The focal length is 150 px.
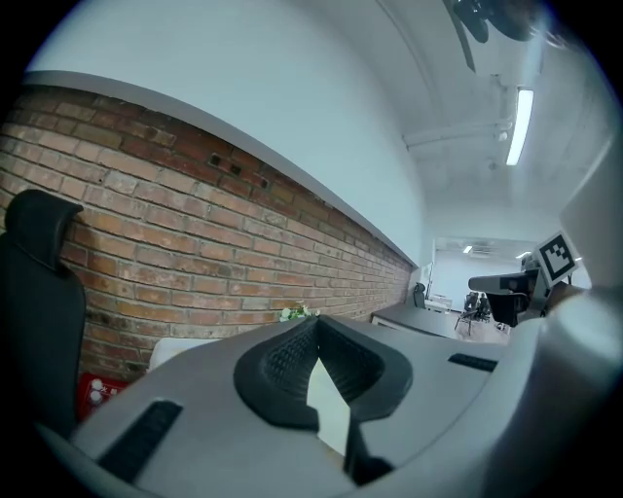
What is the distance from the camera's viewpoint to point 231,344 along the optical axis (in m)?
0.07

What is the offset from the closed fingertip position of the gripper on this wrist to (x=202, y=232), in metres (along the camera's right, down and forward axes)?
(-0.355, -0.096, 0.296)

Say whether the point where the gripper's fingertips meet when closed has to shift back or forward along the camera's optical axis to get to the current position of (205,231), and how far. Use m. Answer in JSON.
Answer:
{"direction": "forward", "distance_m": 0.302}

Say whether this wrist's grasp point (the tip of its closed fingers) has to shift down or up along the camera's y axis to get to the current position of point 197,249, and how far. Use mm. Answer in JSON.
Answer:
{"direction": "up", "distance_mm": 43}

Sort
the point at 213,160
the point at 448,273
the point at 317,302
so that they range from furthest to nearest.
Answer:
the point at 448,273
the point at 317,302
the point at 213,160

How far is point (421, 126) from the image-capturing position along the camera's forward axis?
4.444ft

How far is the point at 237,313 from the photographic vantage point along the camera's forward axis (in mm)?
491

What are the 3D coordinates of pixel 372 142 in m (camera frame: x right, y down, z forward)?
(0.398, -0.694, 0.829)

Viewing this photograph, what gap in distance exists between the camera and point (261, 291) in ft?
1.83

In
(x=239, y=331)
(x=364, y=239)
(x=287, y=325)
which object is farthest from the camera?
(x=364, y=239)

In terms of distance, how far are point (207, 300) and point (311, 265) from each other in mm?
478

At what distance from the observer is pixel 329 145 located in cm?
55.8

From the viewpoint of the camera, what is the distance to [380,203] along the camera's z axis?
0.93 m

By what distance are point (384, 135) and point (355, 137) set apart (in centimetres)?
54.8

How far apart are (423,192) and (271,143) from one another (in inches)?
125.55

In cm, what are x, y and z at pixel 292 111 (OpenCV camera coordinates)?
(-7.2, -48.5, 41.9)

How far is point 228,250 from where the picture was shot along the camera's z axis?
46.5cm

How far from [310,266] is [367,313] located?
911 mm

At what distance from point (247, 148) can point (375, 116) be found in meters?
1.09

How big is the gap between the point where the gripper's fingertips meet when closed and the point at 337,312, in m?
0.91

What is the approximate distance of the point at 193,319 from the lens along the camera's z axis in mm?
385

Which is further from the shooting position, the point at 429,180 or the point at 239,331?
the point at 429,180

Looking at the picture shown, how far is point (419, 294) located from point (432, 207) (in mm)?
1767

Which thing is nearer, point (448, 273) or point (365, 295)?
point (365, 295)

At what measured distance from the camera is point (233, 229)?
47.2 centimetres

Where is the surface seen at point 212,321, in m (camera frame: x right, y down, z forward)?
(-0.351, 0.265, 0.430)

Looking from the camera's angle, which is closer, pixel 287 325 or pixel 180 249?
pixel 287 325
